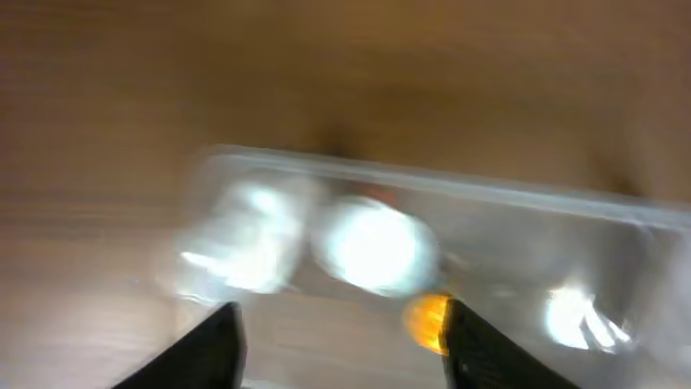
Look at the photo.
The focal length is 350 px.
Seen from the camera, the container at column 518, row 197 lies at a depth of 26.4 cm.
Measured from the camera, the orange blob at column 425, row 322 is 28.4 cm away.
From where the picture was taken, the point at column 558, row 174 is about 25.9 cm away.
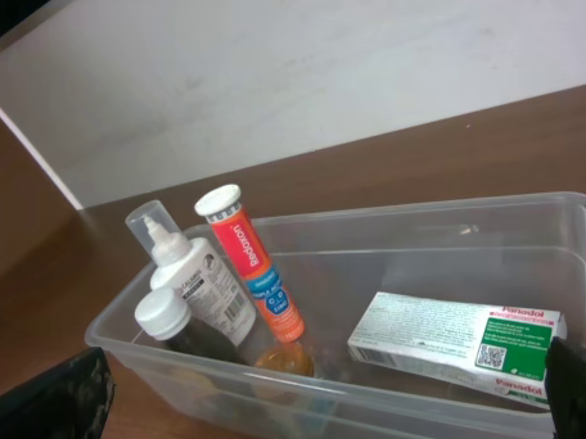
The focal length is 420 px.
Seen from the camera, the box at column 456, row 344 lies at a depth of 24.1 cm.
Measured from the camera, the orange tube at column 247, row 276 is 32.2 cm away.
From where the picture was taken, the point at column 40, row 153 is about 100.5 cm away.
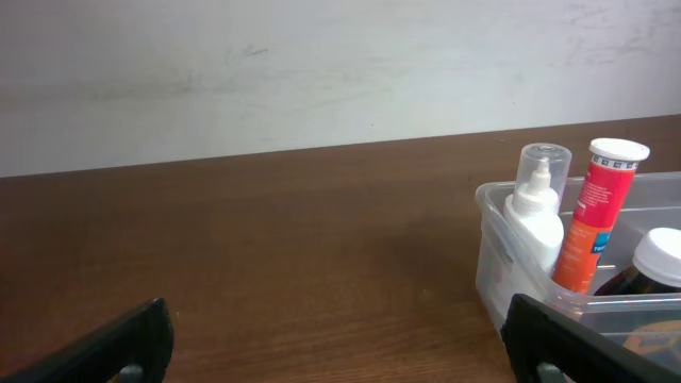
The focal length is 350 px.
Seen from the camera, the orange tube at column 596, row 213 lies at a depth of 26.5 cm.
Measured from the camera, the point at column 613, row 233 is 32.6 cm away.
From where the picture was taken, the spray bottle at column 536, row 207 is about 24.3 cm away.
